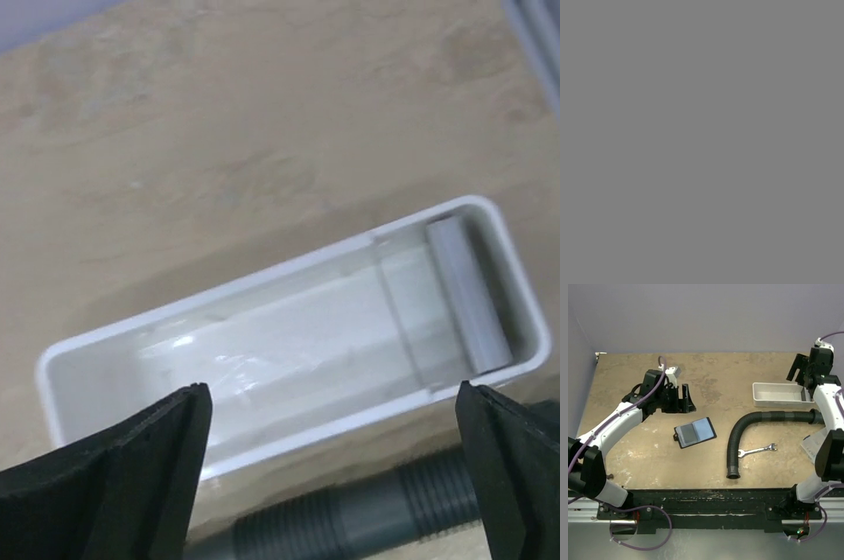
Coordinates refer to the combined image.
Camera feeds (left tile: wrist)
(1) how far do the fingers have to go forward to get to the thin grey strip at pixel (469, 293)
Solution: approximately 112 mm
(2) How far do the fingertips need to slide left or right to match up with the thin grey strip at pixel (469, 293)?
Solution: 72 mm to the right
